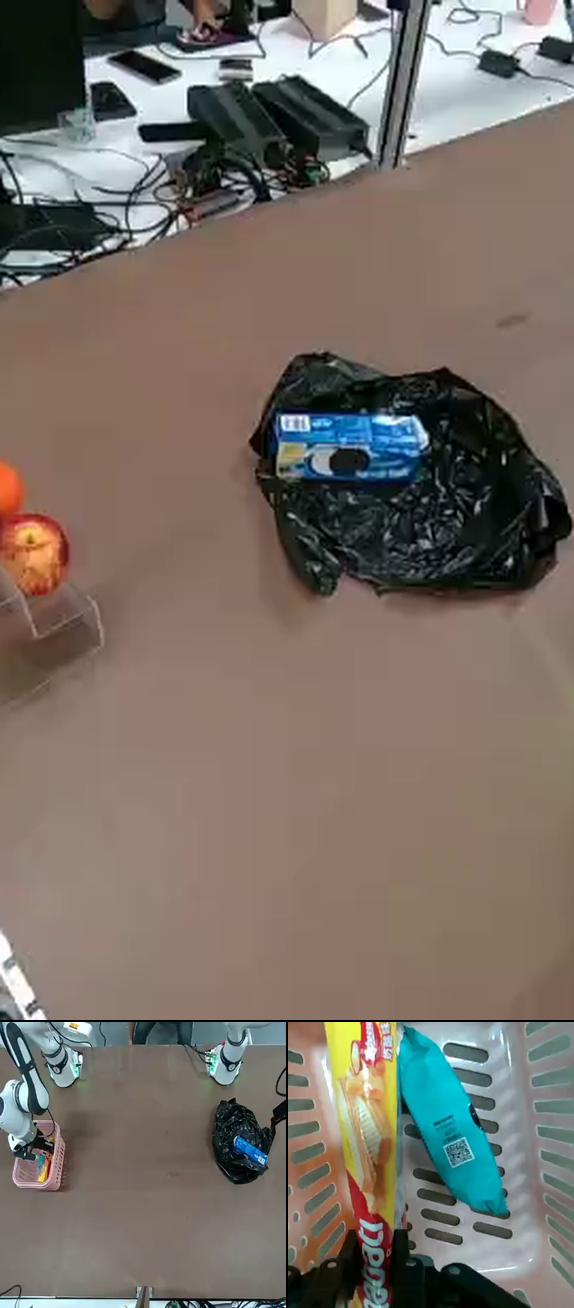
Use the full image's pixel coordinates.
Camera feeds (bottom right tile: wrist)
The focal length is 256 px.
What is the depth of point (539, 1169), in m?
0.185
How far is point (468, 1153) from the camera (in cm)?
15.6
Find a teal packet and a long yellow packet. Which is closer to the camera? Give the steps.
Teal packet: pixel (449, 1147), depth: about 15.8 cm
Long yellow packet: pixel (364, 1123), depth: about 10.0 cm
Depths: 10.0 < 15.8
Closer: long yellow packet
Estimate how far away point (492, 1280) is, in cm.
21.2
